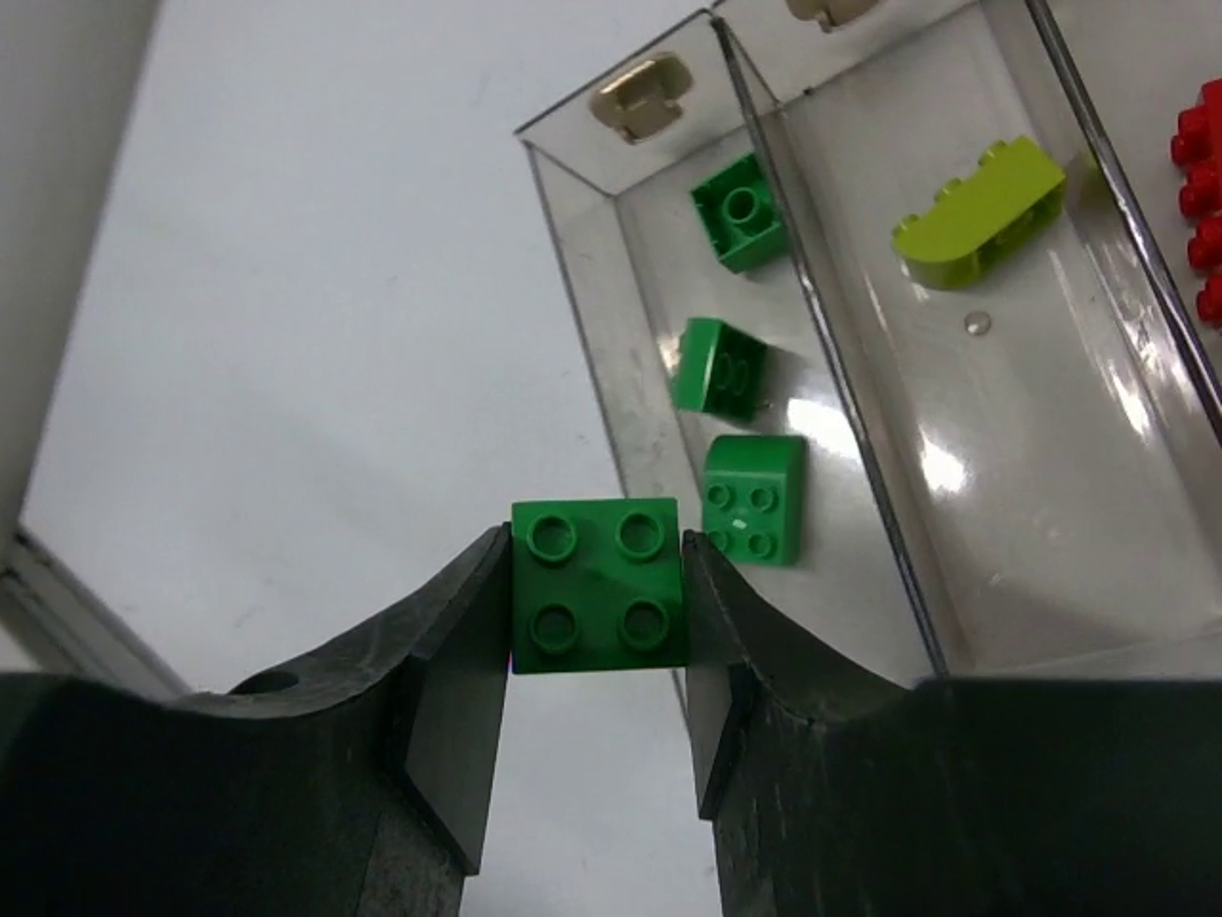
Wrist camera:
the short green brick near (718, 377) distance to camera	10.0 inches
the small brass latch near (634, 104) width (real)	1.4 inches
